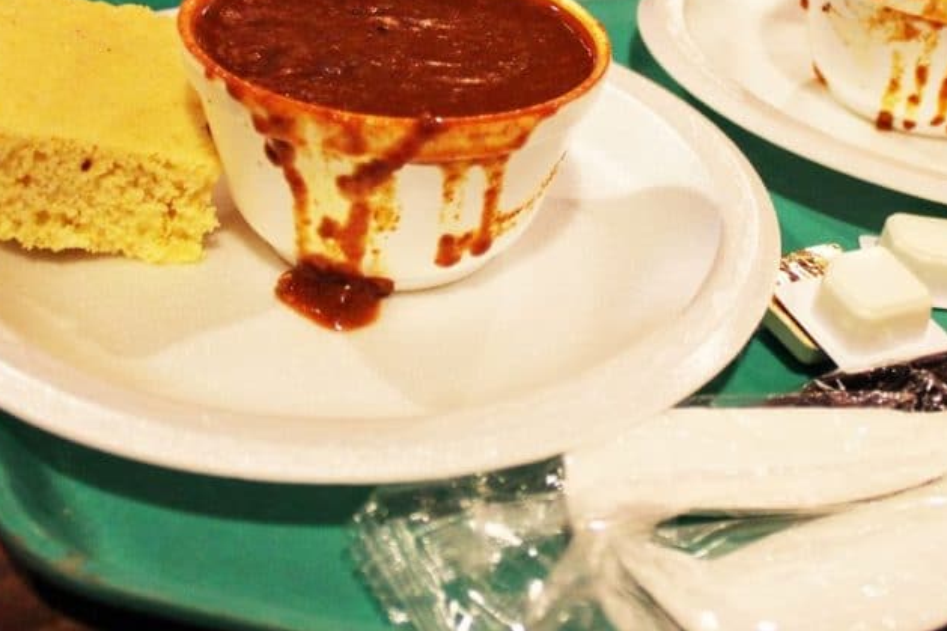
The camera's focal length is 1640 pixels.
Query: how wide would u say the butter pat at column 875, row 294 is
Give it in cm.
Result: 3.0 cm
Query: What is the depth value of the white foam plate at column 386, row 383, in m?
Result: 0.407 m
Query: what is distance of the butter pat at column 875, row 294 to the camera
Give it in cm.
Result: 43.2 cm
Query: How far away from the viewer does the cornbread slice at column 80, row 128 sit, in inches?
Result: 16.1 in
